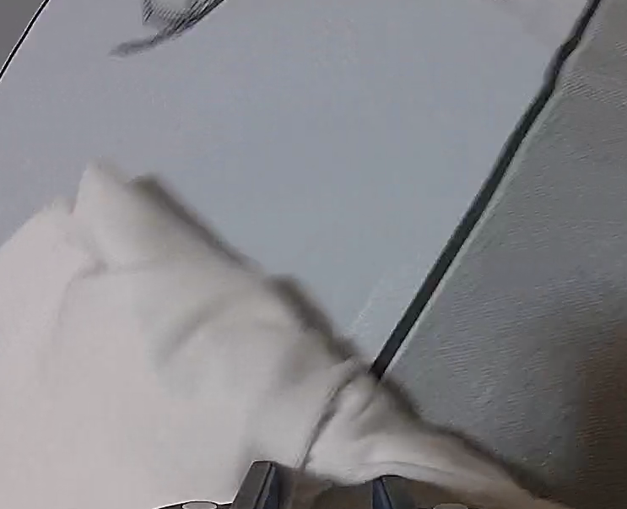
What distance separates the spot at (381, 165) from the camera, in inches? 8.6 in
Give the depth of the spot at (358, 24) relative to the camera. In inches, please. 9.6 in
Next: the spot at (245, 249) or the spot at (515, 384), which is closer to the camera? the spot at (515, 384)
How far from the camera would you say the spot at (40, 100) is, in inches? 13.2 in
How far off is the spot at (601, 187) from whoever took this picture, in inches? 7.1 in
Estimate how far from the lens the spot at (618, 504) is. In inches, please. 6.0 in
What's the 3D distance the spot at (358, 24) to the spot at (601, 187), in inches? 4.6 in
